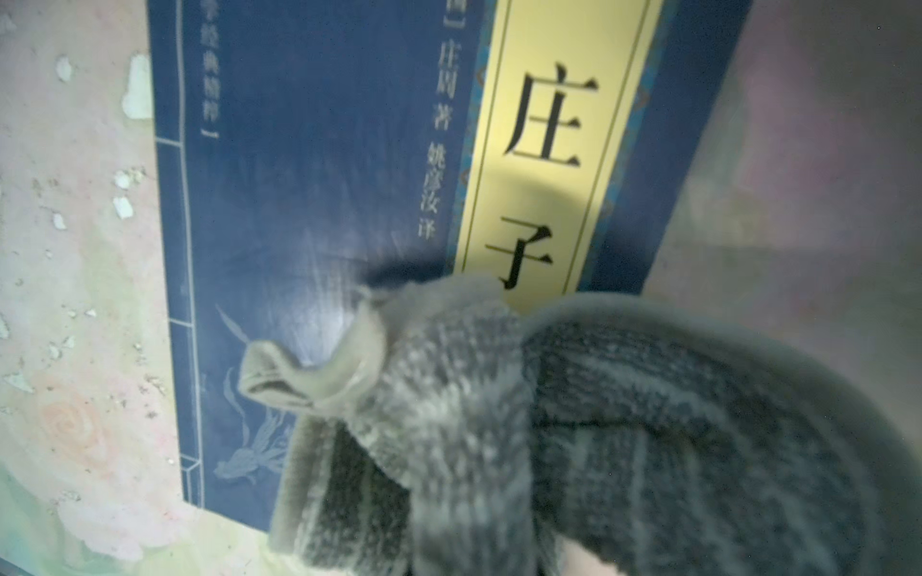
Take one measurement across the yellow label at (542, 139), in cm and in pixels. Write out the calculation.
True span ~ 3.1 cm
Endpoints: (478, 120), (613, 161)
Span in the image = sqrt((613 - 478)**2 + (161 - 120)**2) = 141 px
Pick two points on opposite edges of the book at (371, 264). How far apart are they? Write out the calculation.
True span ~ 14.2 cm
Endpoints: (164, 264), (650, 264)
Span in the image = 650 - 164 = 486 px
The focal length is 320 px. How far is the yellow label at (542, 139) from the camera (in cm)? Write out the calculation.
Depth = focal length * true span / span in the image = 320 * 3.1 / 141 = 7.0 cm
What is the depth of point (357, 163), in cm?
8.2
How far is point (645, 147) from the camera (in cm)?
7.0
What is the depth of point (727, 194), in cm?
7.6
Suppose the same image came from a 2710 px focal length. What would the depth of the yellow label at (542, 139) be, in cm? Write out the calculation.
Depth = focal length * true span / span in the image = 2710 * 3.1 / 141 = 59.6 cm
